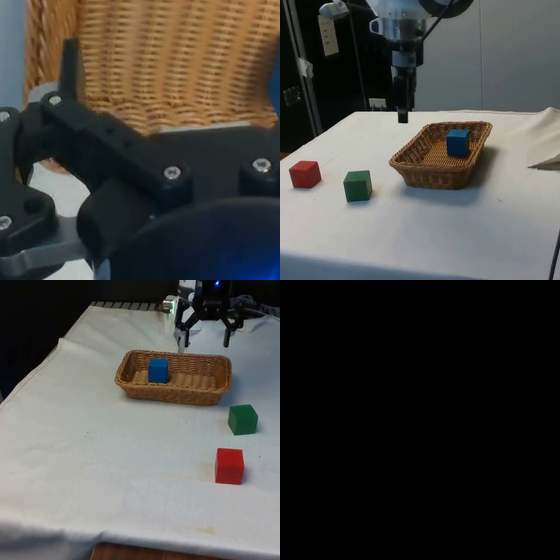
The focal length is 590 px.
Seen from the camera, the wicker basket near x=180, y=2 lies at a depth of 39.2cm.
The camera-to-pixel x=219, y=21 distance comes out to 40.3cm.
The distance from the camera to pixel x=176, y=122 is 43.6cm.
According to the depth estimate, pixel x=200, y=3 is 39.4cm from the camera.
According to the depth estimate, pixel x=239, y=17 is 40.3cm from the camera.
